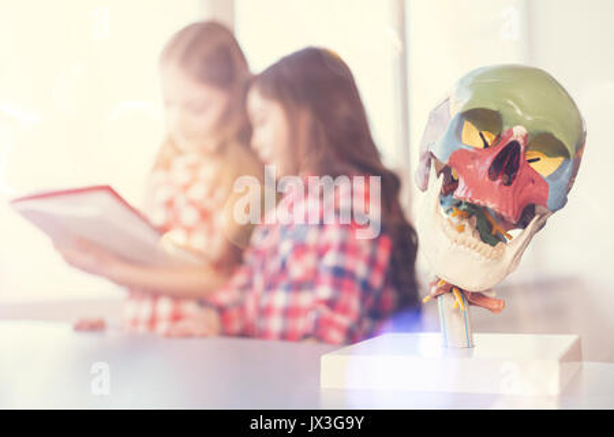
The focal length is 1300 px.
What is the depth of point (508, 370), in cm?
140.4
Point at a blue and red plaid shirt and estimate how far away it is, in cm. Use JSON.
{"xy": [310, 277], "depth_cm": 207.8}
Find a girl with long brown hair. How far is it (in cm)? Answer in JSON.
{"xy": [314, 226], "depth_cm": 208.7}
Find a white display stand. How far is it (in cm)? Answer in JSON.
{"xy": [455, 363], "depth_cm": 142.5}
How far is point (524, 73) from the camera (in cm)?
144.4
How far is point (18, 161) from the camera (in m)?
2.171
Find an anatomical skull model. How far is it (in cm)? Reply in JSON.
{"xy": [493, 180], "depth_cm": 144.1}
